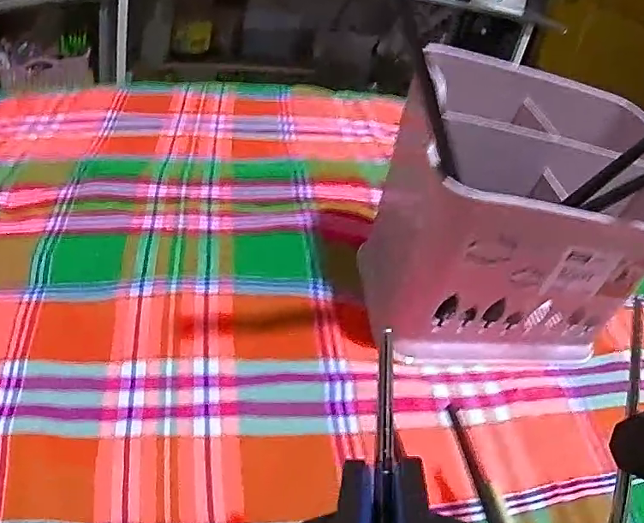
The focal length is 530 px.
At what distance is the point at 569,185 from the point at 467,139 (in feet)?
0.230

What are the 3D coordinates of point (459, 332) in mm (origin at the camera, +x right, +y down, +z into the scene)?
(73, 37, 272)

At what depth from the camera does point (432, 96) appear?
0.188 metres

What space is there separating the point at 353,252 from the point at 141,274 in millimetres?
131

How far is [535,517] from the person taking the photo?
0.693 ft

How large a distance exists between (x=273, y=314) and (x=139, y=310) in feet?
0.236

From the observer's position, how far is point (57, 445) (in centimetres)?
20.1

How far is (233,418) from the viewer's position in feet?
0.750

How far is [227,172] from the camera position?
38.4 cm

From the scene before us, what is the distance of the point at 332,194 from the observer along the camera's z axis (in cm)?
36.9

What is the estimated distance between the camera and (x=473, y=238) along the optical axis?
22.5 centimetres

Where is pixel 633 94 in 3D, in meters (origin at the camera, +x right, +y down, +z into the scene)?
(1.052, -0.624, 1.544)

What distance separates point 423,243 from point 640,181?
0.344 ft

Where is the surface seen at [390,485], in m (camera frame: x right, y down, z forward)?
(0.014, 0.049, 0.107)

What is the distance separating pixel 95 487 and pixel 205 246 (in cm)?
15.7

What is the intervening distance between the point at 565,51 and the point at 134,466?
5.256 feet

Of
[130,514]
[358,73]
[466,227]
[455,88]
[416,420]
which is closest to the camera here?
[130,514]

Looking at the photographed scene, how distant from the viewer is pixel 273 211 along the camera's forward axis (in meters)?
0.346

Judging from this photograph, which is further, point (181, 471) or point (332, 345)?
point (332, 345)

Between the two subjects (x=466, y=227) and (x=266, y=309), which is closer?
(x=466, y=227)

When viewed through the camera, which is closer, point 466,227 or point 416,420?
point 466,227

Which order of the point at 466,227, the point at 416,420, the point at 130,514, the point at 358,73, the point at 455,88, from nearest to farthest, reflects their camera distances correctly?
the point at 130,514 < the point at 466,227 < the point at 416,420 < the point at 455,88 < the point at 358,73

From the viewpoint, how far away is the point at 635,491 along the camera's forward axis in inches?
8.84
